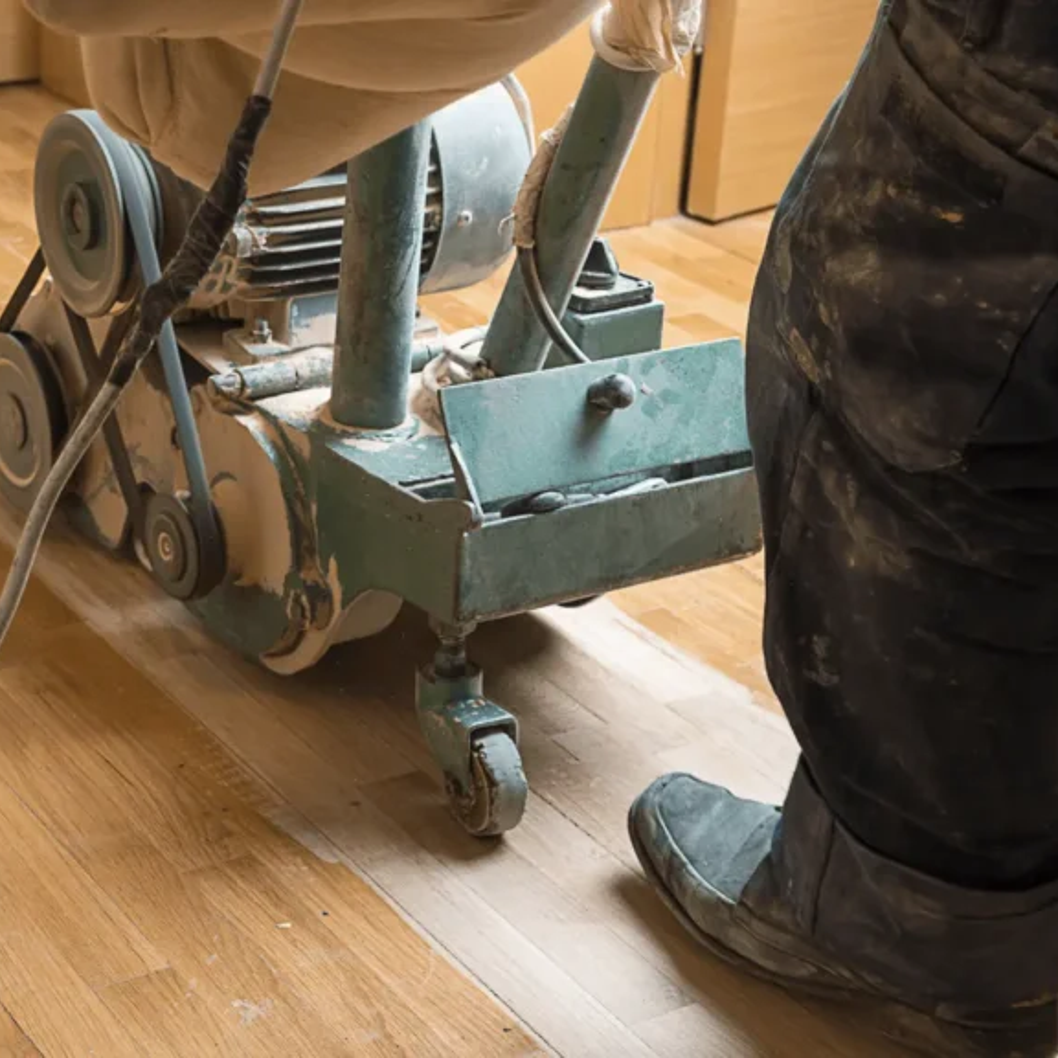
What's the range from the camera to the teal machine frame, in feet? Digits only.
6.7
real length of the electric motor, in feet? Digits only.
1.1
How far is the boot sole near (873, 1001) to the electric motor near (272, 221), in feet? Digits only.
2.2
